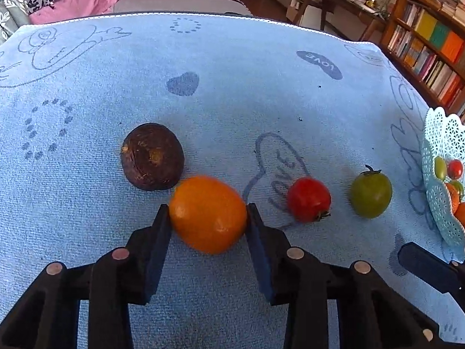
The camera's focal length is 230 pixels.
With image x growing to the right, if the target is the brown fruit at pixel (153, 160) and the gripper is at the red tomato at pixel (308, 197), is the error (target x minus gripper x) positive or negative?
negative
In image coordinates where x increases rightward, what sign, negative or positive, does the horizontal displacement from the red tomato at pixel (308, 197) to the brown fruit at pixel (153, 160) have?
negative
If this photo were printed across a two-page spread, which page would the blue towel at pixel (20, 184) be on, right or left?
left
